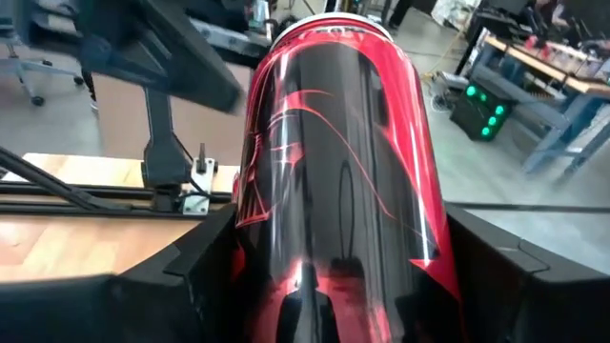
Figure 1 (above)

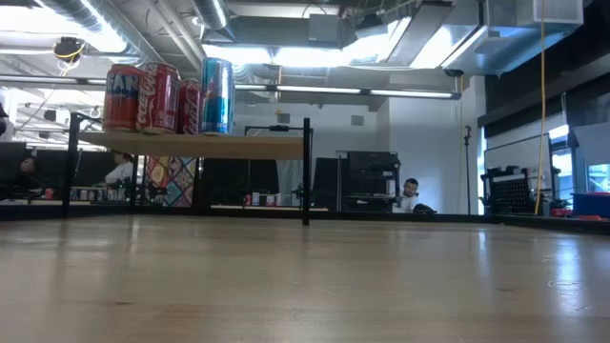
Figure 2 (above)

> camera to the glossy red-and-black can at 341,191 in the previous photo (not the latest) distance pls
0.3 feet
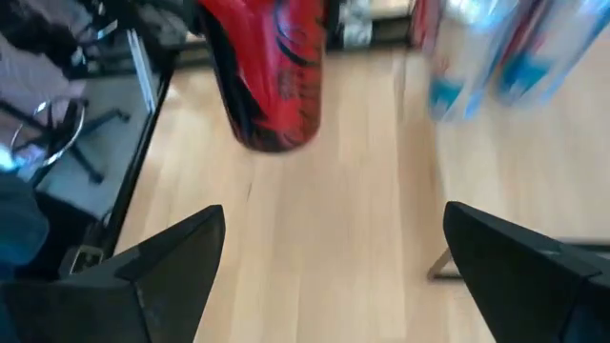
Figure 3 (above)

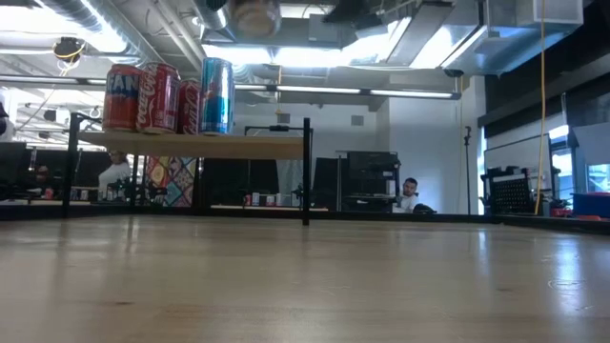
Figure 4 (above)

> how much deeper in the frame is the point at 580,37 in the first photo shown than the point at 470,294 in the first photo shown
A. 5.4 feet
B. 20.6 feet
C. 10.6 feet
C. 10.6 feet
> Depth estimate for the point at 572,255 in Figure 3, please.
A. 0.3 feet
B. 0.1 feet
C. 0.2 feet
C. 0.2 feet
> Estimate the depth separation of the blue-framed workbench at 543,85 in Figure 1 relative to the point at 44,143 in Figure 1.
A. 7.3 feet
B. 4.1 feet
B. 4.1 feet
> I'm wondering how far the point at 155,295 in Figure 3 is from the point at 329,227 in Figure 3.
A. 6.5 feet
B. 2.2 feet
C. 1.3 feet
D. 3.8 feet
C. 1.3 feet
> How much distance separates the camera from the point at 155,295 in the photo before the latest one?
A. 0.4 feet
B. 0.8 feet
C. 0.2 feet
C. 0.2 feet
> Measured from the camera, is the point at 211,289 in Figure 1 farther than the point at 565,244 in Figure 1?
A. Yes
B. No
B. No
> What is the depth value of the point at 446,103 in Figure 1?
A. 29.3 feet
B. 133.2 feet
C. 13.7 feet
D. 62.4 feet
C. 13.7 feet
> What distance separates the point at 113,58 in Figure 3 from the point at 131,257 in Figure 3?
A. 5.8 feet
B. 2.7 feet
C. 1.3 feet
B. 2.7 feet
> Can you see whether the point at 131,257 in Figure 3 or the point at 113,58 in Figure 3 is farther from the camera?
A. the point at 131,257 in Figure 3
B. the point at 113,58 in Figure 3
B. the point at 113,58 in Figure 3
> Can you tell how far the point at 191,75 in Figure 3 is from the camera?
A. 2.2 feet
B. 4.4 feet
A. 2.2 feet
